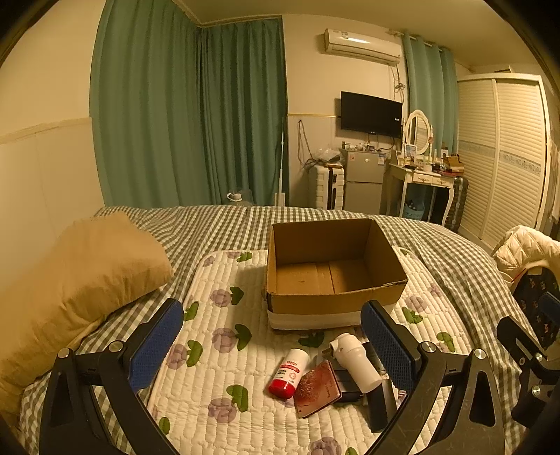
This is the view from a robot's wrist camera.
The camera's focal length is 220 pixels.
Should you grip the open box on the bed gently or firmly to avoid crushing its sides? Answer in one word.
Gently
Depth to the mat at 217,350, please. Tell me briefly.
Around 30.0 centimetres.
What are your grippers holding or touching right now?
Nothing, they are empty.
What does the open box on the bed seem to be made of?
It seems to be made of brown cardboard.
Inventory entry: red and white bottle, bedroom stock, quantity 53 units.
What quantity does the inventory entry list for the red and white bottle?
The inventory entry lists 53 units.
